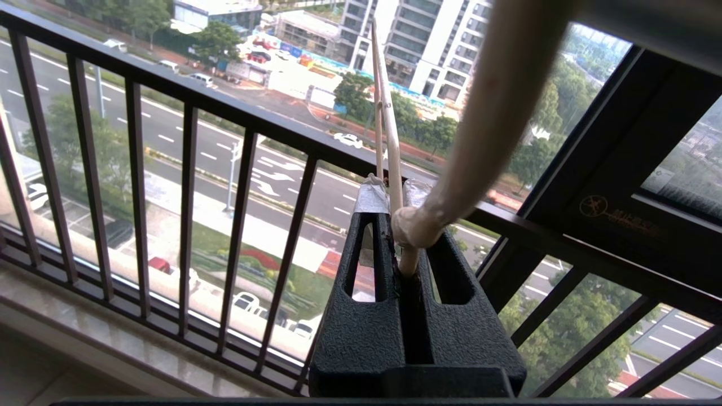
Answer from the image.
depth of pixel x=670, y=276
Approximately 597 mm
